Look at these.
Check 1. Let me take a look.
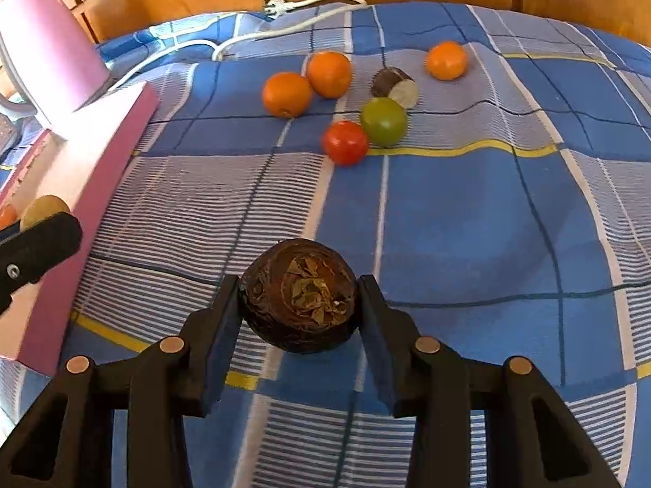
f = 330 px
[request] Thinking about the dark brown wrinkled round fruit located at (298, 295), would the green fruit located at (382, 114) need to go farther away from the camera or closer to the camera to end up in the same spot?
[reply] closer
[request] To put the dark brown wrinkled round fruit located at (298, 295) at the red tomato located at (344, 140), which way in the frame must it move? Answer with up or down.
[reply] up
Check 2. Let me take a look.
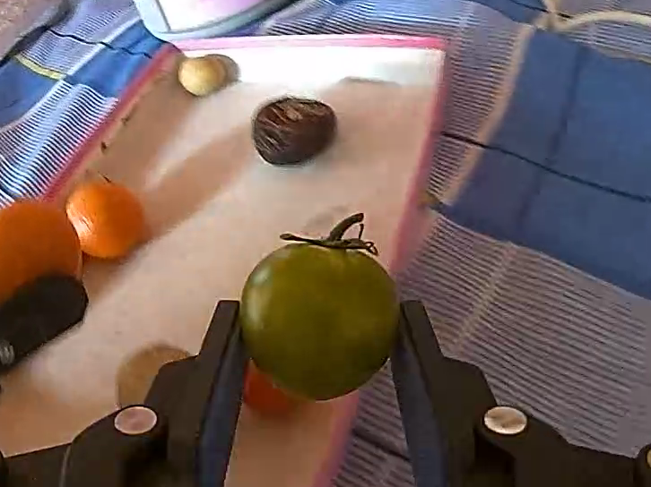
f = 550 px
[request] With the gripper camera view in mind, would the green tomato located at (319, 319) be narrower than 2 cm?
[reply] no
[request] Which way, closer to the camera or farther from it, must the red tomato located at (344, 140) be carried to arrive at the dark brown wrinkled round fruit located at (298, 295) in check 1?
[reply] closer
